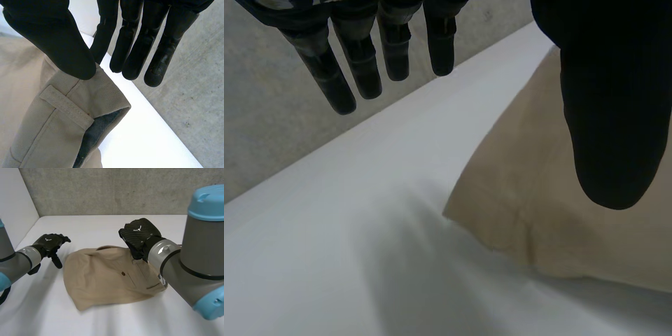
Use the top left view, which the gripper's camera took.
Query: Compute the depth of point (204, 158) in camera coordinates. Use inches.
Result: 22.8
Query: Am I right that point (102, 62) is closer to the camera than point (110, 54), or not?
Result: Yes
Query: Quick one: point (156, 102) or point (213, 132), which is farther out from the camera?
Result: point (156, 102)
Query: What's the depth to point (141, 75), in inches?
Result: 29.9
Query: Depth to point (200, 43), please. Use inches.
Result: 23.3
